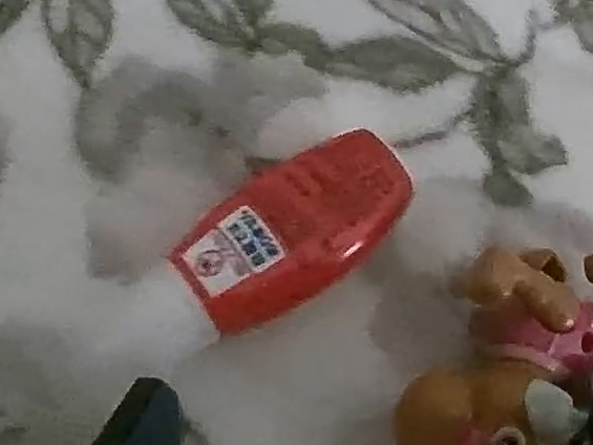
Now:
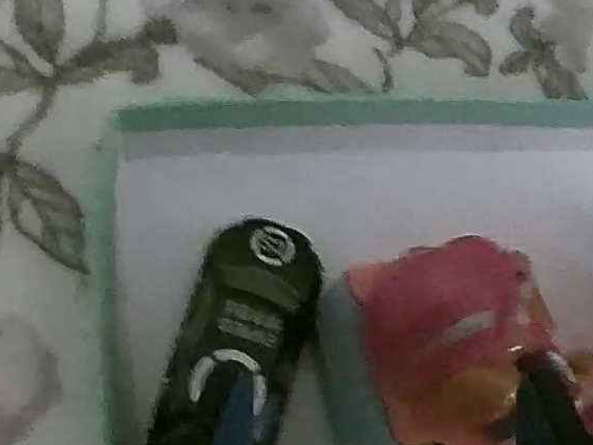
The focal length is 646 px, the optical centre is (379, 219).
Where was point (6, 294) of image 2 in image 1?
out of view
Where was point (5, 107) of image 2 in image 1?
out of view
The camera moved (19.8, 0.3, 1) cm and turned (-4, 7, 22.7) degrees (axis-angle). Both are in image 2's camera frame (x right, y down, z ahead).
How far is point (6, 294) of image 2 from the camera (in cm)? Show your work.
Match in image 1: out of view, so can't triangulate
Depth ≈ 16.6 cm
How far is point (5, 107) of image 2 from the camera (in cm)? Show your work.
Match in image 1: out of view, so can't triangulate
Depth ≈ 18.3 cm
